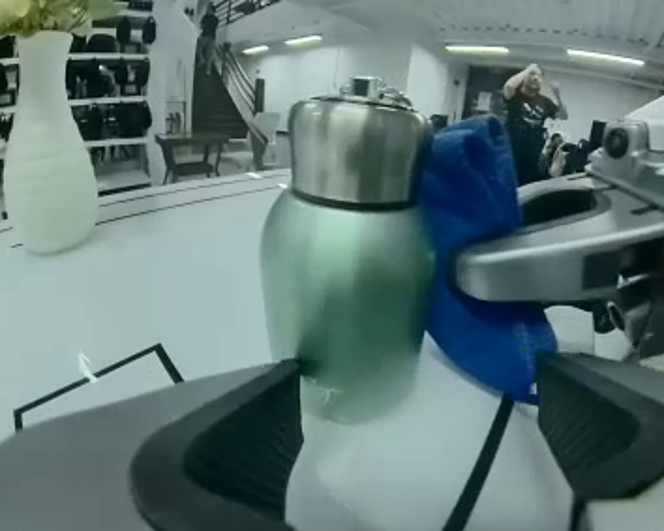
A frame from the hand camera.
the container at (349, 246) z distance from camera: 0.079 meters
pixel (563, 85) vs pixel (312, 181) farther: pixel (563, 85)
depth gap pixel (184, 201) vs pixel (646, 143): 0.322 meters
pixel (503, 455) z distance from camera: 0.109 meters
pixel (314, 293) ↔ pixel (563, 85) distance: 5.487 meters
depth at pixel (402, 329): 0.101 meters
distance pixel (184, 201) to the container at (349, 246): 0.394 meters
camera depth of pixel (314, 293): 0.094 meters
